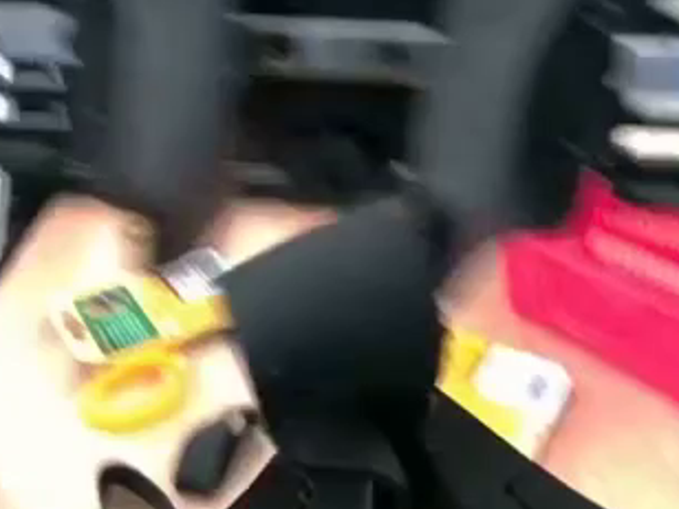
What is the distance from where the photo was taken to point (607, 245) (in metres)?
0.484

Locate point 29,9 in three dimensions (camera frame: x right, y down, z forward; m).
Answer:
(-0.060, -0.047, 0.137)

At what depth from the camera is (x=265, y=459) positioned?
333 mm

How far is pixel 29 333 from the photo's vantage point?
406 millimetres

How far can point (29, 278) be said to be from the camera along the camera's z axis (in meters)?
0.451

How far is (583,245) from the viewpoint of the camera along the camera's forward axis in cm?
49.1

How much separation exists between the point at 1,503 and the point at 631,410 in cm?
31.0

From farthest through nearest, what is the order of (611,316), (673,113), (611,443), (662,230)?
(662,230), (611,316), (611,443), (673,113)

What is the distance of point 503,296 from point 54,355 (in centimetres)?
27.2

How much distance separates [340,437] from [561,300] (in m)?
0.351

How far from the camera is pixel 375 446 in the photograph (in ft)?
0.261

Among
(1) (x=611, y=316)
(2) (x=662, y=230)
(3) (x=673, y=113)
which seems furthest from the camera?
(2) (x=662, y=230)

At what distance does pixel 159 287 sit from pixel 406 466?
36.7 cm

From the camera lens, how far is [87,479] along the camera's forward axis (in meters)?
0.319

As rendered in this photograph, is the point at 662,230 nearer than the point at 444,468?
No

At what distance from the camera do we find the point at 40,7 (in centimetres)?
13.7

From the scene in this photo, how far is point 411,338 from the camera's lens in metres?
0.083

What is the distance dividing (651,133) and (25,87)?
0.130m

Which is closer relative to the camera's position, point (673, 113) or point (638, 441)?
point (673, 113)

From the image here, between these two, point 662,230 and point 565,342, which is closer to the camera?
point 565,342

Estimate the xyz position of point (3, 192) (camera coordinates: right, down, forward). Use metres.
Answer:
(-0.228, -0.042, 0.479)

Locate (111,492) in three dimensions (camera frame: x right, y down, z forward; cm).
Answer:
(-9.9, 10.3, 30.2)

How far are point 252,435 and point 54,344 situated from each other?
0.137 metres
